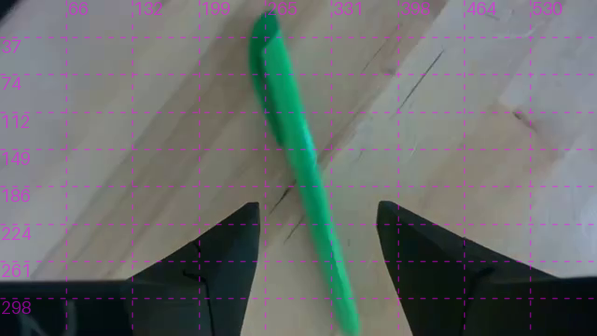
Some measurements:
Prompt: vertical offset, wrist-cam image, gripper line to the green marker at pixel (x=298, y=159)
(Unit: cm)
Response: Moving 1.5 cm up aligns it.

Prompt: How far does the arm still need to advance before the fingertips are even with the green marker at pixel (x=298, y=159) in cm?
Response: That'd be 2.5 cm.

